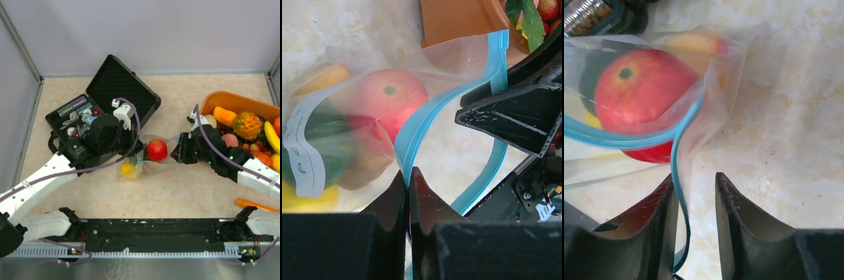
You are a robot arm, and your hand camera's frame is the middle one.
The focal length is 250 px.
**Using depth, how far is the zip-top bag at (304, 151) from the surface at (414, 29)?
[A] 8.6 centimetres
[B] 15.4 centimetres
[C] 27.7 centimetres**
[C]

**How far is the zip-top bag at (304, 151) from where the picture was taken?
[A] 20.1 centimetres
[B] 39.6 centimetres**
[A]

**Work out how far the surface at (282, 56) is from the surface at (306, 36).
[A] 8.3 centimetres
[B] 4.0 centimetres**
[B]

